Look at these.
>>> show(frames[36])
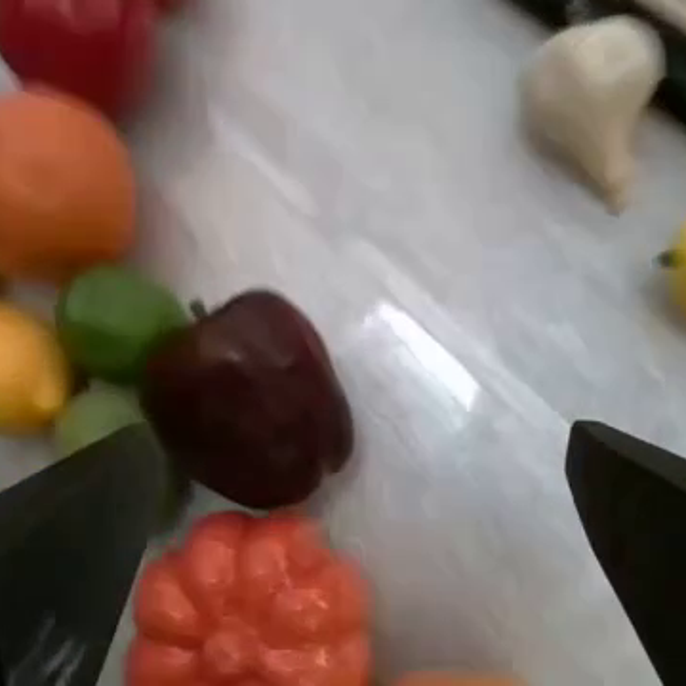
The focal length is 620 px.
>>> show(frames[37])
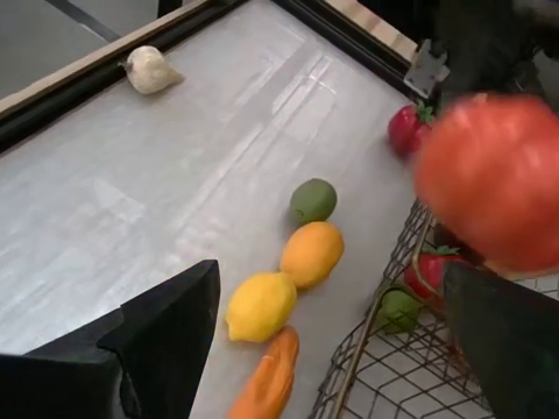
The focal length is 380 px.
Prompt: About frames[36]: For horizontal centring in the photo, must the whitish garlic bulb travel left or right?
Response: Left.

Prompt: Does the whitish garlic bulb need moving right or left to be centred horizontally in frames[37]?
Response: Right.

